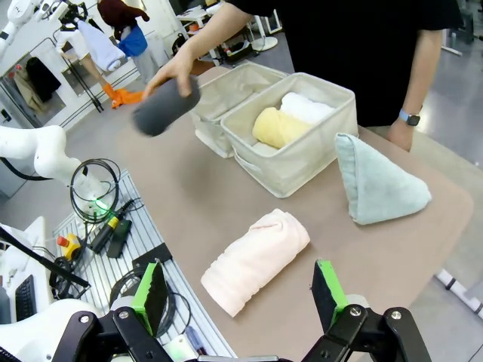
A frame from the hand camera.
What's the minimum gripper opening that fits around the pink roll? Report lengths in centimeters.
About 9.9 centimetres
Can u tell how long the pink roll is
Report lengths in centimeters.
About 21.6 centimetres
